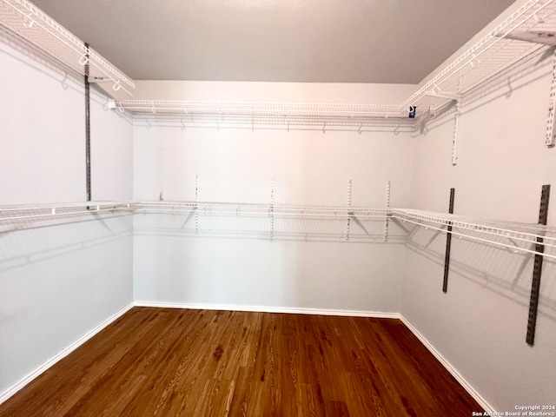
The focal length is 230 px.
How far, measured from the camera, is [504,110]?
130cm

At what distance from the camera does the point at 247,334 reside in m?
1.98

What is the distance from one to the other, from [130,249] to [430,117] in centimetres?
307

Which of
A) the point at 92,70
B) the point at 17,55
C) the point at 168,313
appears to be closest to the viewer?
the point at 17,55

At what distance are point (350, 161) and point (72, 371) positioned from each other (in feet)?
8.79

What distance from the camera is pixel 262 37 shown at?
162 cm

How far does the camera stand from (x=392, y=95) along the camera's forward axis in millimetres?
2230

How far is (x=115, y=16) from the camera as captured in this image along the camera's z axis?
146 centimetres

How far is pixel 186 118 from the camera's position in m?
2.30

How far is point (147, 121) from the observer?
7.59 ft

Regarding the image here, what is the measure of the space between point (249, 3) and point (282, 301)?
2.37 m

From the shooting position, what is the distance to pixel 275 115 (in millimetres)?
2250

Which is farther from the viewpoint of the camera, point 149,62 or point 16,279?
point 149,62

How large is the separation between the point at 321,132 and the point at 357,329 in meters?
1.87

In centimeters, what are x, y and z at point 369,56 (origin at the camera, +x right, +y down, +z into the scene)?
(71, -118, 181)

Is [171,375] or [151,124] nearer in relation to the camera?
[171,375]

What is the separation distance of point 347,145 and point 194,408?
7.52 feet

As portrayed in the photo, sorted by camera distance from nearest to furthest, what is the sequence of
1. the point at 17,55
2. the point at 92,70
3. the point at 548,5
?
the point at 548,5 → the point at 17,55 → the point at 92,70

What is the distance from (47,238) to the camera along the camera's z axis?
152 centimetres

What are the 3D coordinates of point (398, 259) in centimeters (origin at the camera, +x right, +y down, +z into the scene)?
(119, 50, 231)

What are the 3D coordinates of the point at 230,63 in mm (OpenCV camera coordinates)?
(-398, -1216, 1959)

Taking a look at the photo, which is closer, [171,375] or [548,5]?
[548,5]

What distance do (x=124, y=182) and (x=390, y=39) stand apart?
8.23ft
